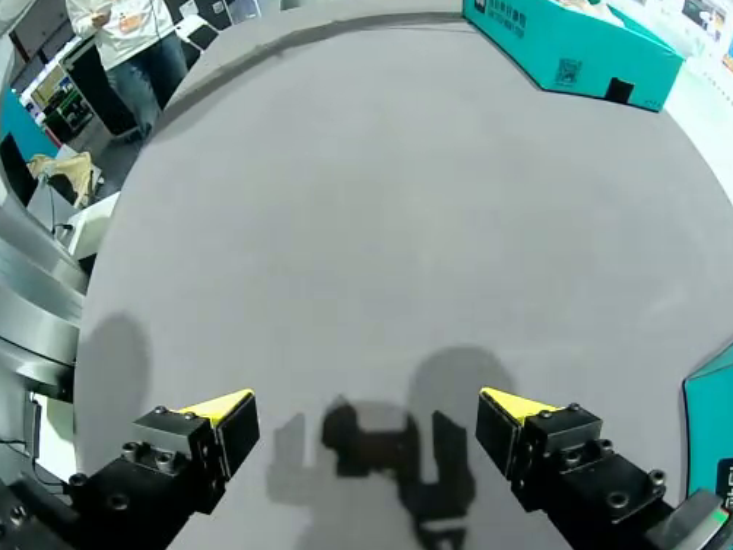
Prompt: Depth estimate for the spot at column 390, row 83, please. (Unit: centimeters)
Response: 35.2 centimeters

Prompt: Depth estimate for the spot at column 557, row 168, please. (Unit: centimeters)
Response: 26.3 centimeters

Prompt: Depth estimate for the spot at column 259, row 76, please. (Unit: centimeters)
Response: 41.4 centimeters

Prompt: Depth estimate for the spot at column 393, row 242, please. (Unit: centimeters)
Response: 24.4 centimeters

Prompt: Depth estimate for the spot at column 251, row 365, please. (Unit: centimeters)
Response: 21.3 centimeters

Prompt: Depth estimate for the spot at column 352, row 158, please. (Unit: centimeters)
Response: 29.2 centimeters

